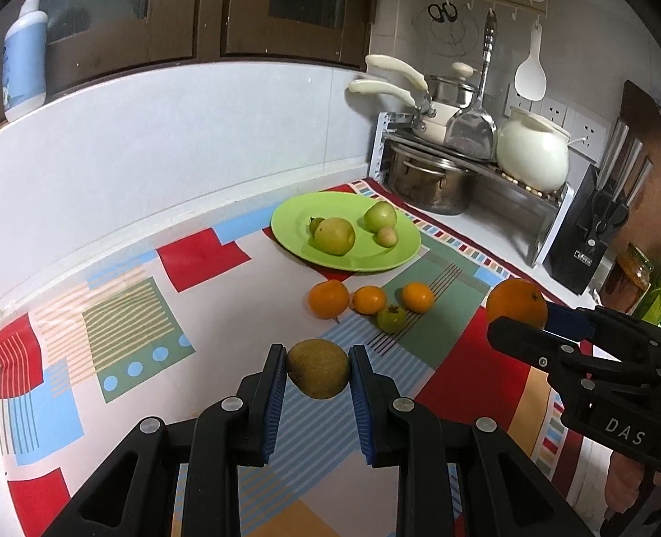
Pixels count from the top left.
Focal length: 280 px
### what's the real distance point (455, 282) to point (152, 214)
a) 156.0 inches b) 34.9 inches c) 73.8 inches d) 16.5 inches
d

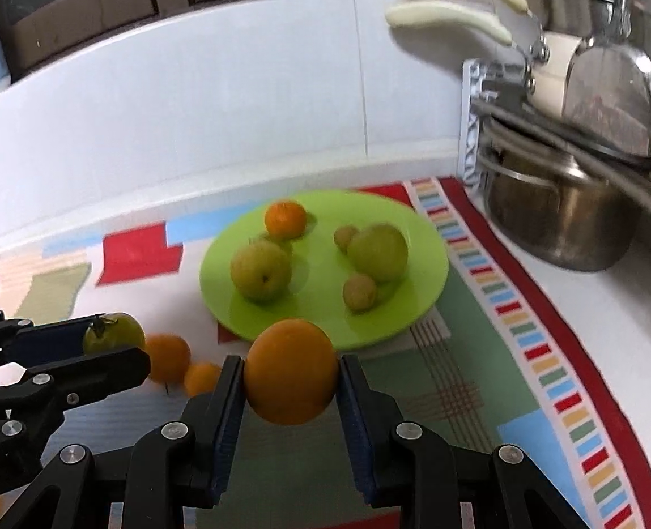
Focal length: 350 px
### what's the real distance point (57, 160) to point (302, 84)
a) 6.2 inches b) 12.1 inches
b

